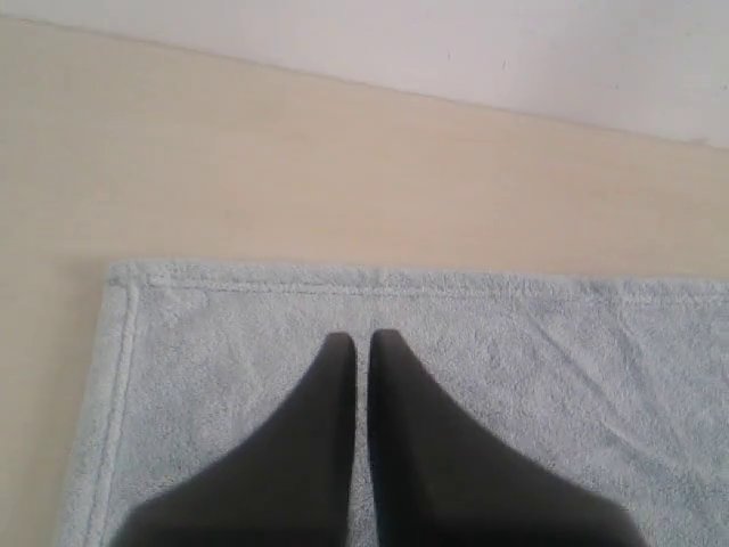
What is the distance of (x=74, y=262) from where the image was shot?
37.0 centimetres

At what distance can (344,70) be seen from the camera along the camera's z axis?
0.541m

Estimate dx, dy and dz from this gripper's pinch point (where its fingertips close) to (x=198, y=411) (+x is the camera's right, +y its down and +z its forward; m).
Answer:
(-0.094, 0.060, 0.197)

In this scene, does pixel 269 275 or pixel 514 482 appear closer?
pixel 514 482

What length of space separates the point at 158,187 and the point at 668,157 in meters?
0.477

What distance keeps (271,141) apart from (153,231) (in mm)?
133

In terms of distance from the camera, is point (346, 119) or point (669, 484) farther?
point (346, 119)

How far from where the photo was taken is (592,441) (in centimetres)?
34.4

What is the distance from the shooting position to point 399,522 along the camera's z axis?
6.5 centimetres

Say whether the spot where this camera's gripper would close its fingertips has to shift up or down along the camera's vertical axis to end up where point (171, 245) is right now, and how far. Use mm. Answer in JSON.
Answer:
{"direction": "up", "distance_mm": 34}

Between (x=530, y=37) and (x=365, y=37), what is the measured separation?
14.8 cm

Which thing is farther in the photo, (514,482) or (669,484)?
(669,484)

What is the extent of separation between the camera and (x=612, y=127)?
576 mm

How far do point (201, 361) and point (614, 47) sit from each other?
0.441 m

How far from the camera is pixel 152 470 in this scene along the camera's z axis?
0.294 meters

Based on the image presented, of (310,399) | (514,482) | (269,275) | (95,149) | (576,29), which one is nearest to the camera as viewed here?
(514,482)

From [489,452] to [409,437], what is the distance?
10 millimetres

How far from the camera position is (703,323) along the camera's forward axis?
420 millimetres

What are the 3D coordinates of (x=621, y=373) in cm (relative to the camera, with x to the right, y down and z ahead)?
(17.4, 8.4, 38.0)

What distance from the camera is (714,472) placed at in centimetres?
34.4

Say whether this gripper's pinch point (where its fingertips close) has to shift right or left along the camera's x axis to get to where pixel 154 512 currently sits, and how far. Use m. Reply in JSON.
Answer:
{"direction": "left", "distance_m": 0.022}

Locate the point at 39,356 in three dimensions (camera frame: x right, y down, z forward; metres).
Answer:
(-0.186, 0.062, 0.326)

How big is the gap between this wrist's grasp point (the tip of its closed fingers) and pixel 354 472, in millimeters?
212

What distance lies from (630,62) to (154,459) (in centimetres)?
50.3

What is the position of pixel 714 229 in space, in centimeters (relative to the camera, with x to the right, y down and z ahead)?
(31.0, -1.6, 49.9)

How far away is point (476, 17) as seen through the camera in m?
0.492

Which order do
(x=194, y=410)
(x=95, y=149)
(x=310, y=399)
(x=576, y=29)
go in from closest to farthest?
(x=310, y=399)
(x=194, y=410)
(x=95, y=149)
(x=576, y=29)
